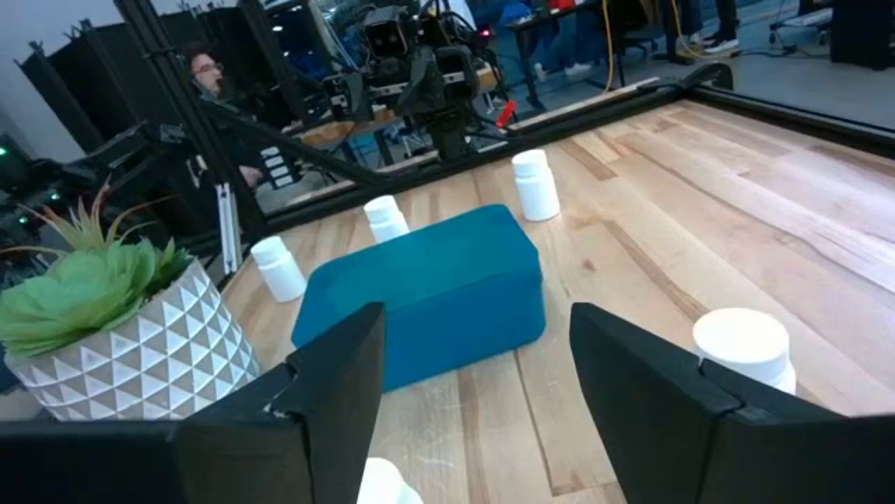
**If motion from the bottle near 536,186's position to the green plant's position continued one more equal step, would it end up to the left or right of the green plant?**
Left

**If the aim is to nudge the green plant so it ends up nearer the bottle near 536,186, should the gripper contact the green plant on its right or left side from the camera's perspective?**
Left

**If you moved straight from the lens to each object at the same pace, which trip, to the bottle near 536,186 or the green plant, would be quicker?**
The green plant

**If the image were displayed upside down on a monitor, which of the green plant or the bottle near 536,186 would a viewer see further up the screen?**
The green plant

